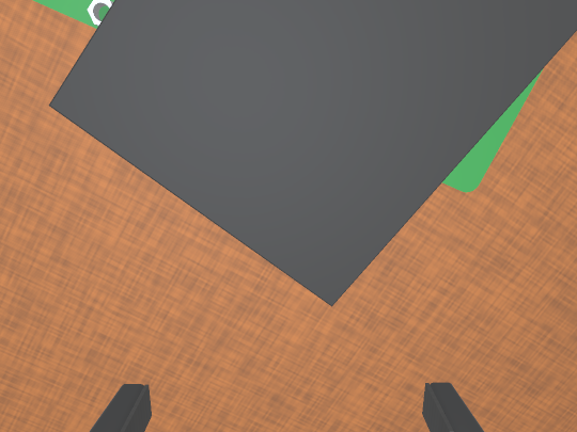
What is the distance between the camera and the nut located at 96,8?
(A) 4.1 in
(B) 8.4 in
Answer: B
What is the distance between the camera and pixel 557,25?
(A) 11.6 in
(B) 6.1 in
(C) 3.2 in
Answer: B
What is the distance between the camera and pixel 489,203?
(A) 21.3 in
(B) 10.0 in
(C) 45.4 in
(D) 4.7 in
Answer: B
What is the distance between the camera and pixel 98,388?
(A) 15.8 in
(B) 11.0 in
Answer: B
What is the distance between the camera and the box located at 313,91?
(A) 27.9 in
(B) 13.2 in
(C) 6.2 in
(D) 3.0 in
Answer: C
